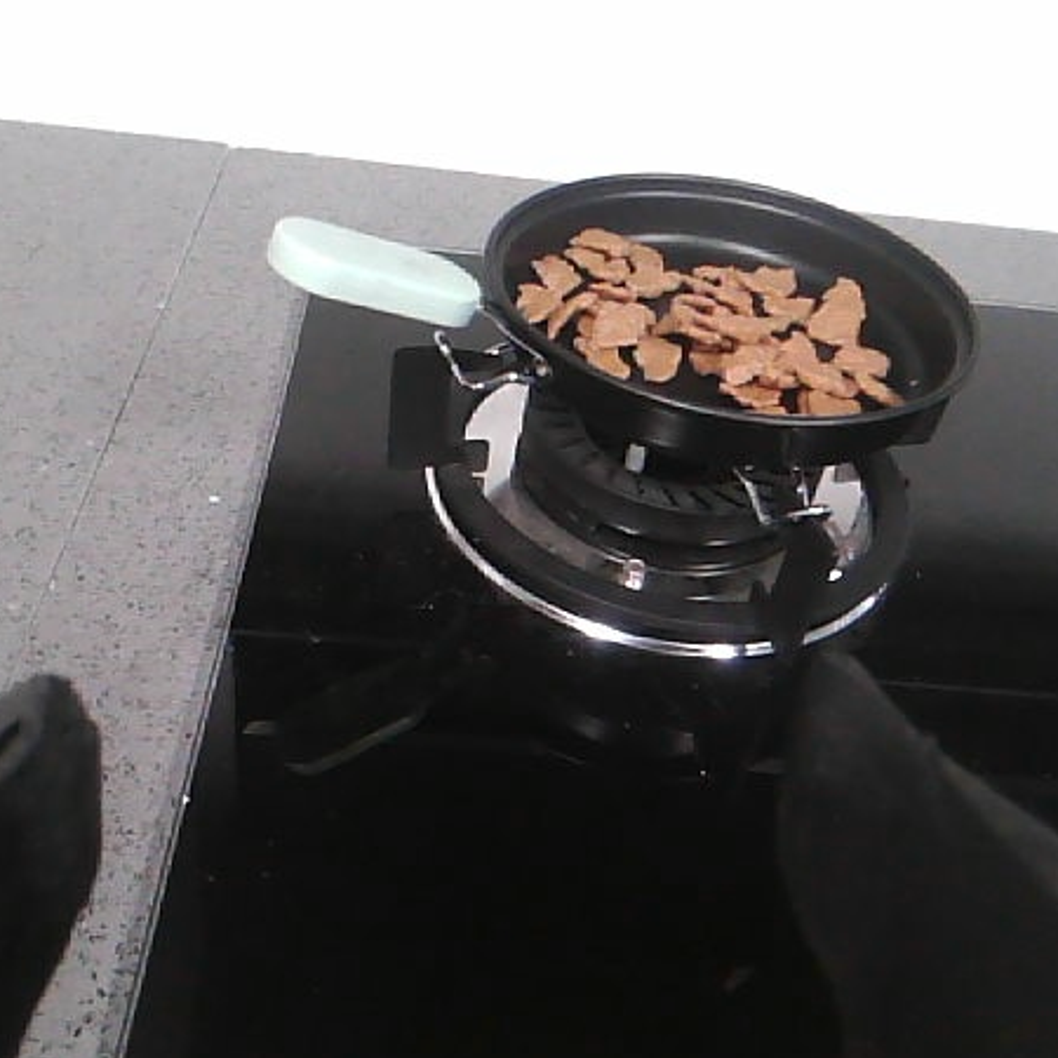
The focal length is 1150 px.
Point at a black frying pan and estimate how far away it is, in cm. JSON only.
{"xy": [699, 222], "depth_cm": 45.3}
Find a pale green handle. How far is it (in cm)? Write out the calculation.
Location: (339, 264)
Edge pixels: (268, 244), (481, 304)
Apparent span = sqrt((481 - 268)^2 + (304 - 244)^2) = 221 px
Real span ≈ 6.2 cm
Distance = focal length * real span / apparent span = 1150 * 6.2 / 221 = 32.3 cm
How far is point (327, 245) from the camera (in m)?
0.32
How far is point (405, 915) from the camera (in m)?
0.29
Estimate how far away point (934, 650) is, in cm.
38.6
